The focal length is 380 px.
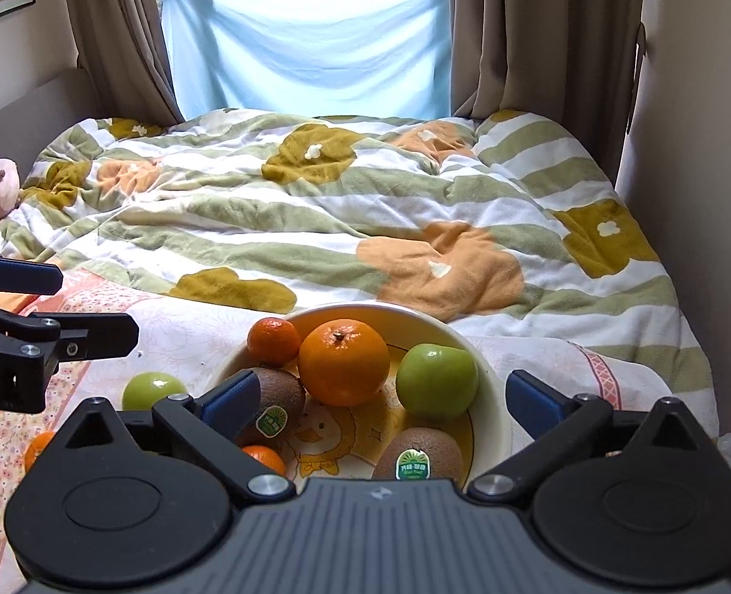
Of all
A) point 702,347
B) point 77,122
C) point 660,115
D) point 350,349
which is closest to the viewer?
point 350,349

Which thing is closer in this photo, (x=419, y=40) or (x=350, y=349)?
(x=350, y=349)

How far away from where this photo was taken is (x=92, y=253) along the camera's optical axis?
2.563 feet

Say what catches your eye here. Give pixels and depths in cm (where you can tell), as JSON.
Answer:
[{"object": "mandarin", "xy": [273, 340], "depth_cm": 25.7}, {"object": "white bowl", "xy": [493, 429], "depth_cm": 22.4}, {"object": "quilt", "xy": [322, 213], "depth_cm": 76.8}, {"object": "floral sheet", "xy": [178, 337], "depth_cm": 32.8}, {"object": "orange-coloured fruit", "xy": [36, 447]}, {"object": "green apple", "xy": [436, 380], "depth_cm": 23.0}]

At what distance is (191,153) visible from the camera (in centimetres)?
102.7

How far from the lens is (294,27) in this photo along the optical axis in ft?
3.827

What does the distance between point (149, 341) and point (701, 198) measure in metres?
1.093

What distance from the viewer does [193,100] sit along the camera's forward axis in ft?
4.637

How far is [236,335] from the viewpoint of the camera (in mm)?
330

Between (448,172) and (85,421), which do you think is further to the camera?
(448,172)

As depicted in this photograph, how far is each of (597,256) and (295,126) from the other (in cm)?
84.4

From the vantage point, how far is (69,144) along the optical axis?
997 mm

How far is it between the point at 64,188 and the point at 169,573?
1274 millimetres

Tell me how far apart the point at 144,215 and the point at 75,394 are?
0.667 meters

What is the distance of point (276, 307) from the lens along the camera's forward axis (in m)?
0.597

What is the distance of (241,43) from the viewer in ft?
4.020

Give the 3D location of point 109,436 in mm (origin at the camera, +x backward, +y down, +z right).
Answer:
(-68, 32, -57)

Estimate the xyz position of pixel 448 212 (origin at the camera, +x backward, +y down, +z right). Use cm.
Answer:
(-72.9, -16.6, 16.3)
